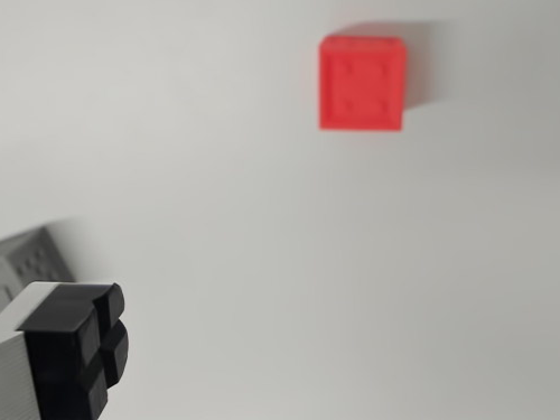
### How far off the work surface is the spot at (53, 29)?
0 mm

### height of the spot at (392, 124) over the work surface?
51 mm

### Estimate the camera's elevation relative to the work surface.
404 mm

